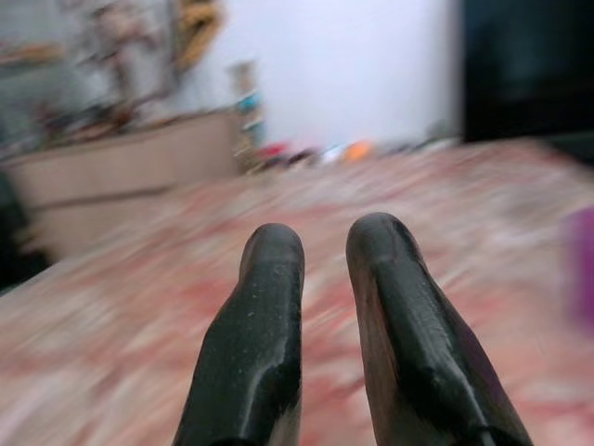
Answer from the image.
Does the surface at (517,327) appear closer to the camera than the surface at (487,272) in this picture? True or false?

true

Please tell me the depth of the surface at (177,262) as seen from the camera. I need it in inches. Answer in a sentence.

The depth of the surface at (177,262) is 20.5 inches.

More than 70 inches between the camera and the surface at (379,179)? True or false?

false

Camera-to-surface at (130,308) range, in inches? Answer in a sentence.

The surface at (130,308) sits 16.5 inches from the camera.

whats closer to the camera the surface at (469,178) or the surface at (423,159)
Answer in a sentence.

Between the surface at (469,178) and the surface at (423,159), the one that comes first in depth is the surface at (469,178).

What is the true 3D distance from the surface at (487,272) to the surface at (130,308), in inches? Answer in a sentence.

The straight-line distance between the surface at (487,272) and the surface at (130,308) is 15.0 inches.

